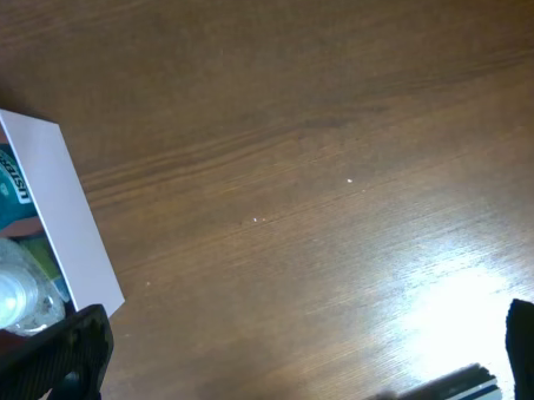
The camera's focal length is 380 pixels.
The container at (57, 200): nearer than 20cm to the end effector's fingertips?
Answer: no
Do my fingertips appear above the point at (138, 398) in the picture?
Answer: yes
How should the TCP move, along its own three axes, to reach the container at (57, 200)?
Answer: left by 20.5cm, then down by 7.5cm, then forward by 21.8cm
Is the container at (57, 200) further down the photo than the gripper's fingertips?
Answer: no
